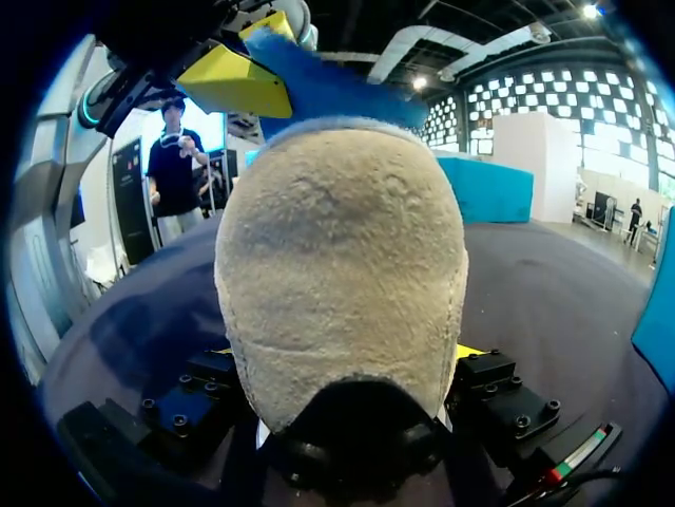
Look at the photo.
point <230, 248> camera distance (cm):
5.3
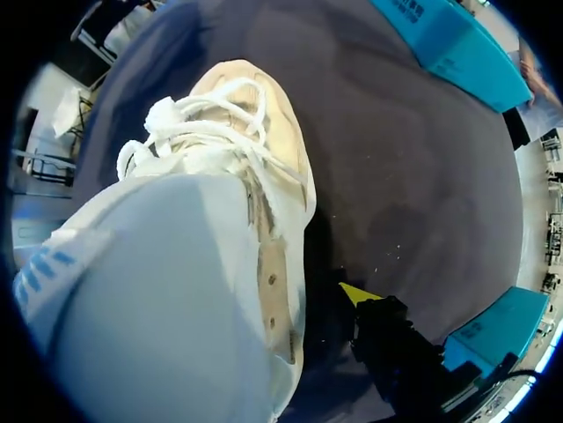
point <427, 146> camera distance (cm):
16.2
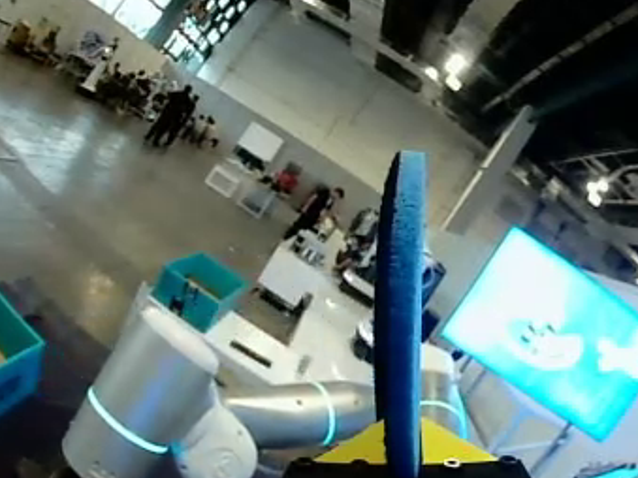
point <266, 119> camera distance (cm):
880.9
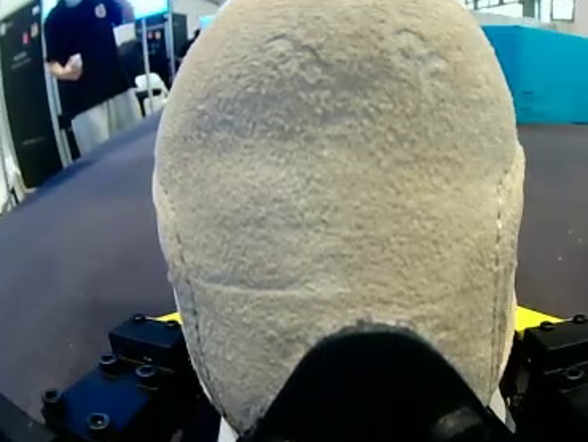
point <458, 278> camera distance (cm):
4.9
